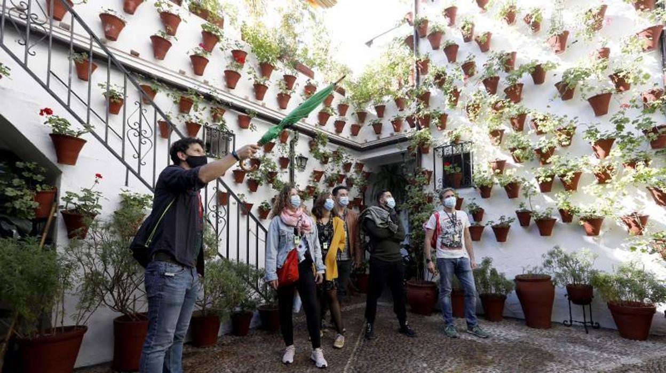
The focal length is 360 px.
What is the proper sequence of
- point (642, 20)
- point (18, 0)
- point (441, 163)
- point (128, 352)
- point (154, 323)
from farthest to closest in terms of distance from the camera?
point (441, 163)
point (642, 20)
point (18, 0)
point (128, 352)
point (154, 323)

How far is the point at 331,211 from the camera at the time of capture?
14.8ft

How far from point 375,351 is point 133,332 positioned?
97.1 inches

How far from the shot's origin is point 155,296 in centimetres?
224

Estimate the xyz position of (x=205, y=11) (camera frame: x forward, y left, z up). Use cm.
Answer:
(587, 211, 288)

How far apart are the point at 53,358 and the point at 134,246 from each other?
4.73 feet

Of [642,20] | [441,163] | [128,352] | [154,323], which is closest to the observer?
[154,323]

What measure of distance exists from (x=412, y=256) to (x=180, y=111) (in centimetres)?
507

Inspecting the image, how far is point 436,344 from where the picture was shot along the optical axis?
4.23m

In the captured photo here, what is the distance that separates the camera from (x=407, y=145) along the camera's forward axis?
26.1 feet

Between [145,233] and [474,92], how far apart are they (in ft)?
20.1

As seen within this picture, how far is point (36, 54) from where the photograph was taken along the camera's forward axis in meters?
4.00

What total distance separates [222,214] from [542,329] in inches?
196

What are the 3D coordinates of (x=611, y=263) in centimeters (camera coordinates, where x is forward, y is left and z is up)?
(503, -393, -109)

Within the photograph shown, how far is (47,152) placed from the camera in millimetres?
3250

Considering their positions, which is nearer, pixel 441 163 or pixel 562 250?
pixel 562 250

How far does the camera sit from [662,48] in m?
4.95

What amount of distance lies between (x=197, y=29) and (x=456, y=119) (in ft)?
16.0

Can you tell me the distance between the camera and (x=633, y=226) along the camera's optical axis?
4.78m

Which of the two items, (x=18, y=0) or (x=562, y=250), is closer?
(x=18, y=0)

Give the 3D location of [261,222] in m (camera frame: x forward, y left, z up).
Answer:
(6.54, 1.31, -0.66)

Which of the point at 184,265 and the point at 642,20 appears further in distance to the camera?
the point at 642,20

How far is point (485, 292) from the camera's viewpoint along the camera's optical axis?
18.3 ft
